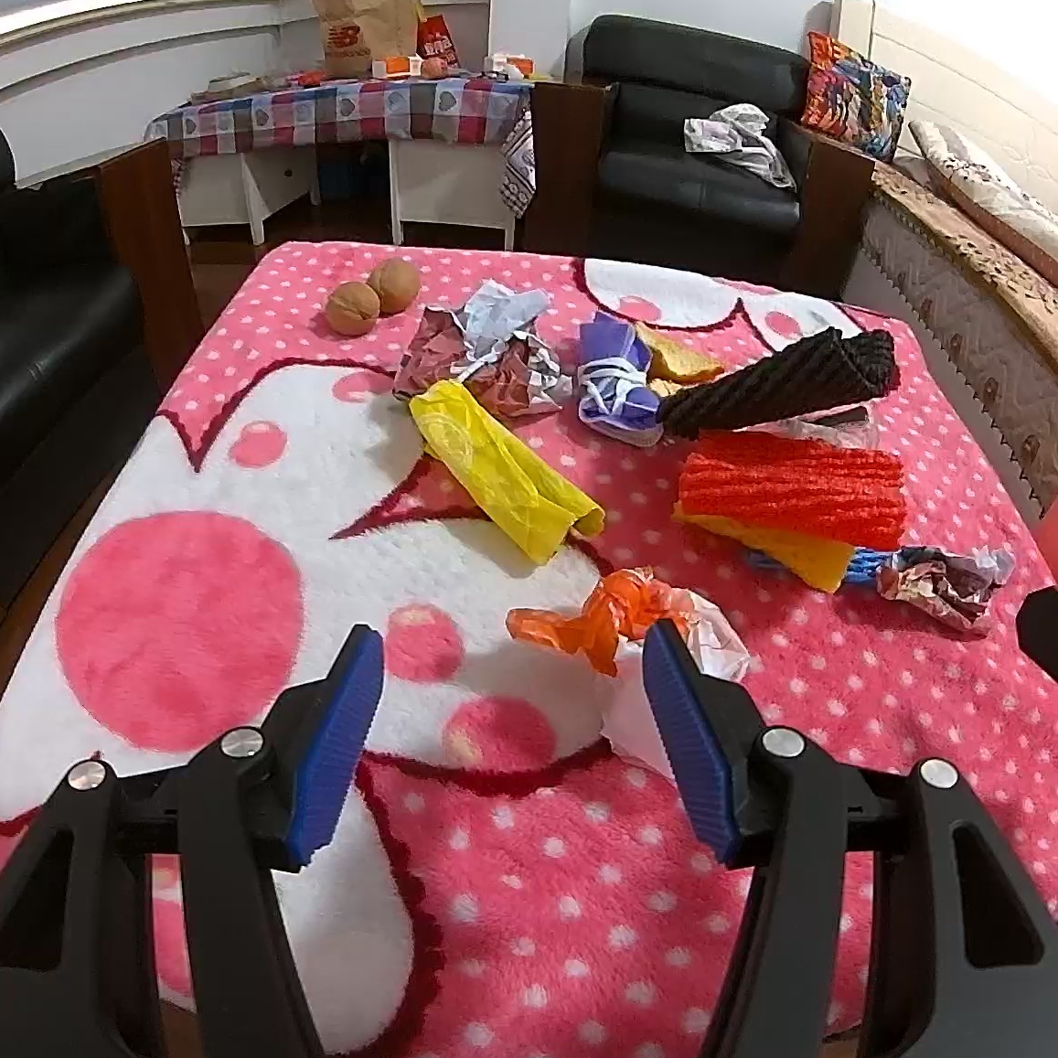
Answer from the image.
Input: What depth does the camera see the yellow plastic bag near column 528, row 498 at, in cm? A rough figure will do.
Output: 21 cm or so.
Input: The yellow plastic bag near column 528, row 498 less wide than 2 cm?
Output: no
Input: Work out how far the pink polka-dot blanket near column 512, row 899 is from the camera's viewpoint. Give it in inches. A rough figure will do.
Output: 5 in, roughly.
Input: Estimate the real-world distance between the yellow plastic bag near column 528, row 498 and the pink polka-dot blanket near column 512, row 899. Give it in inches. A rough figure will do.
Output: approx 6 in
